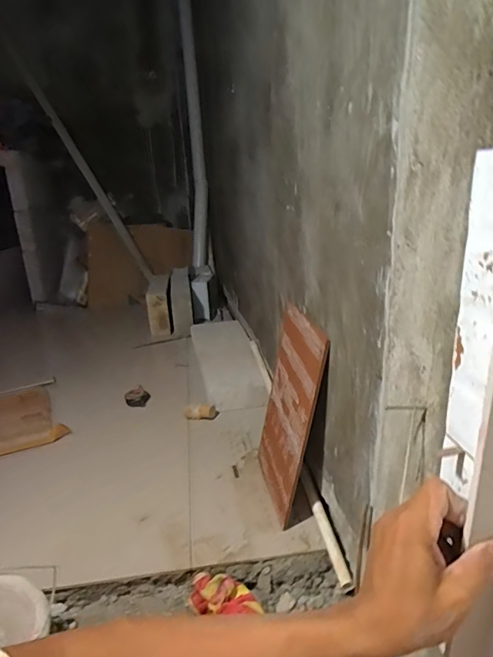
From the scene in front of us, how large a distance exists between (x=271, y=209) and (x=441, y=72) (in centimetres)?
71.5

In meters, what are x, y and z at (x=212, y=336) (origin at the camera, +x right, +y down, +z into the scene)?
(-0.143, 0.036, 1.869)

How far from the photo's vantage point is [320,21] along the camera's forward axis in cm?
69.4

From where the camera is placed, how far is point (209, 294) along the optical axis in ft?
7.441

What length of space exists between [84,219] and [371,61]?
2.313 meters

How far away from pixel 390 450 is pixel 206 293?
5.719 ft

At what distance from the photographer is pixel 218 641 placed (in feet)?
1.033

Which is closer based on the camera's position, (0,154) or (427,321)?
(427,321)

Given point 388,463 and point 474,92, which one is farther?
point 388,463

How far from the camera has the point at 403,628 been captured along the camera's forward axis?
309 mm

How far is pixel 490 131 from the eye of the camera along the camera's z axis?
35.3 cm

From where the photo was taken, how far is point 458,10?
373 millimetres

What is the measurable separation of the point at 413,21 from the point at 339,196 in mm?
245

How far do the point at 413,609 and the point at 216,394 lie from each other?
1075 millimetres

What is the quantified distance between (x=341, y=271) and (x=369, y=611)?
47.3 cm

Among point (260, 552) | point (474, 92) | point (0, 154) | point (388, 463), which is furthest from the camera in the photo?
point (0, 154)

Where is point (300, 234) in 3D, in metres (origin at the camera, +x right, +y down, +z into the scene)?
(0.108, -0.189, 0.906)

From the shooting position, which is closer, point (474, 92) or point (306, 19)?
point (474, 92)

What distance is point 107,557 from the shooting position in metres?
0.840

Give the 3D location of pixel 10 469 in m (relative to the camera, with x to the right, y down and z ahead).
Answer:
(-0.639, 0.382, 1.209)

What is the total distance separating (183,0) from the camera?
7.685 feet

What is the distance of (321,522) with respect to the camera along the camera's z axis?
87.6cm

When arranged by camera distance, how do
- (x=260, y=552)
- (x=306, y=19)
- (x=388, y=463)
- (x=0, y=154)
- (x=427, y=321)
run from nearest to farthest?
1. (x=427, y=321)
2. (x=388, y=463)
3. (x=306, y=19)
4. (x=260, y=552)
5. (x=0, y=154)
